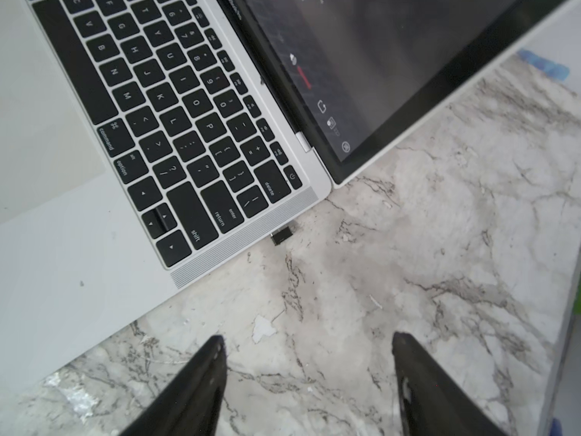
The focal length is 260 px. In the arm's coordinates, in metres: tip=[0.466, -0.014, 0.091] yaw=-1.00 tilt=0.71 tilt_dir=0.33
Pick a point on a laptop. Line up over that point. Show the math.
Laptop: at (156, 113)
Where the gripper would land: (281, 313)
Error right in the picture ≈ -0.091 m
Error up in the picture ≈ 0.124 m
Picture right, in the arm's axes = (cos(yaw), sin(yaw)) = (cos(-1.00), sin(-1.00)) = (0.540, -0.841)
Picture up, in the arm's axes = (-sin(yaw), cos(yaw)) = (0.841, 0.540)
Move = error right * picture right + error up * picture up = -0.091 * (0.540, -0.841) + 0.124 * (0.841, 0.540) = (0.055, 0.143) m
New position = tip + move = (0.466, -0.014) + (0.055, 0.143) = (0.521, 0.129) m
Length of the move = sqrt(0.055^2 + 0.143^2) = 0.153 m
Lined up already (within 0.02 m)? 0.153 >= 0.02, so no
